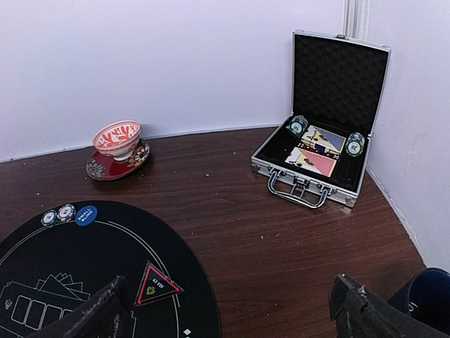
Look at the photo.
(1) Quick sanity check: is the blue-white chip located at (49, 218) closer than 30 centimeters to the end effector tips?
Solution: no
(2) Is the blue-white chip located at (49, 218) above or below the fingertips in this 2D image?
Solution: above
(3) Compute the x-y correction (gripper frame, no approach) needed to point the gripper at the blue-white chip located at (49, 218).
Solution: left: 34.8 centimeters, then down: 15.0 centimeters
